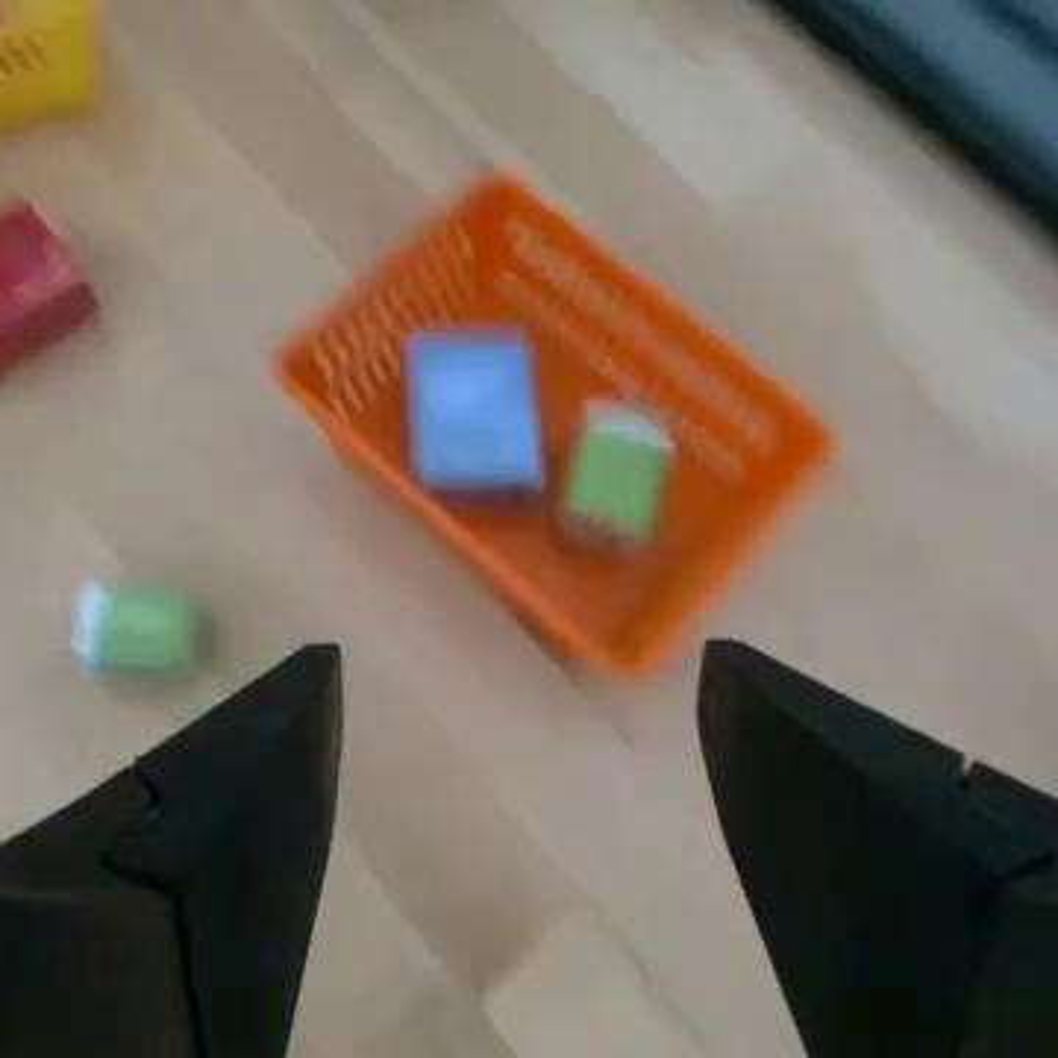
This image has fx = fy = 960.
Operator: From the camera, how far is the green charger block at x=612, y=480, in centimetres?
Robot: Estimated at 32.0 cm.
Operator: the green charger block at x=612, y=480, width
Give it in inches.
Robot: Close to 1.3 in.
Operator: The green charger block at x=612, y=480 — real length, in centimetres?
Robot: About 4.8 cm.
